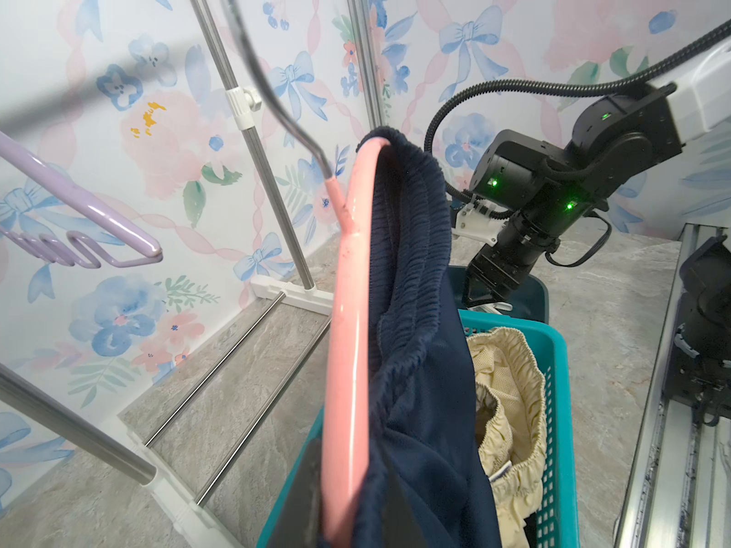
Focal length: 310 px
Query: What's the camera depth reading for pixel x=324, y=212, in centimetres? Roughly is fine.
Result: 90 cm
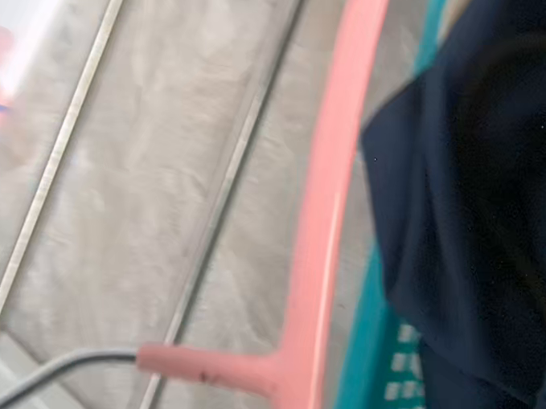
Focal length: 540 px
Query: What's the camera depth reading for pixel x=243, y=126, in centimetres? Roughly is fine.
Result: 37 cm
